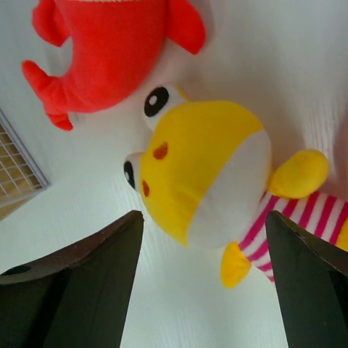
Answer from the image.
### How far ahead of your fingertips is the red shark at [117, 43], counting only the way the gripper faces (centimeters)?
11.4 centimeters.

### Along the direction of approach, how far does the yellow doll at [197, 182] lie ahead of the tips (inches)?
It's 1.0 inches.

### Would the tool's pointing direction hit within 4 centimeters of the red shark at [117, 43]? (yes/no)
no

